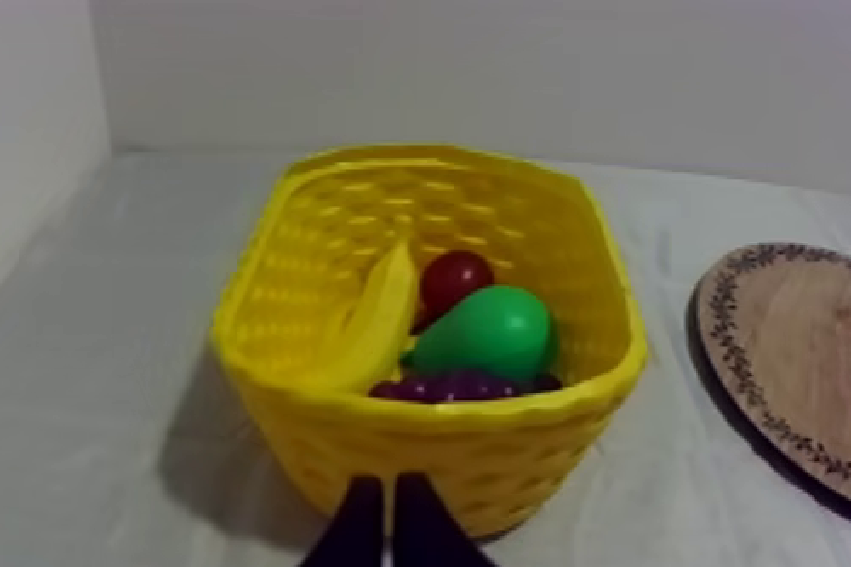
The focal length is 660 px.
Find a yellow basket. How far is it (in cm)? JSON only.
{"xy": [450, 196], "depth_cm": 41.1}
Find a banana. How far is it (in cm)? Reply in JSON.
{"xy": [354, 365], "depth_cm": 35.8}
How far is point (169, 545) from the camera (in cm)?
29.6
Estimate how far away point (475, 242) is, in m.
0.416
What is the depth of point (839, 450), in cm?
31.6
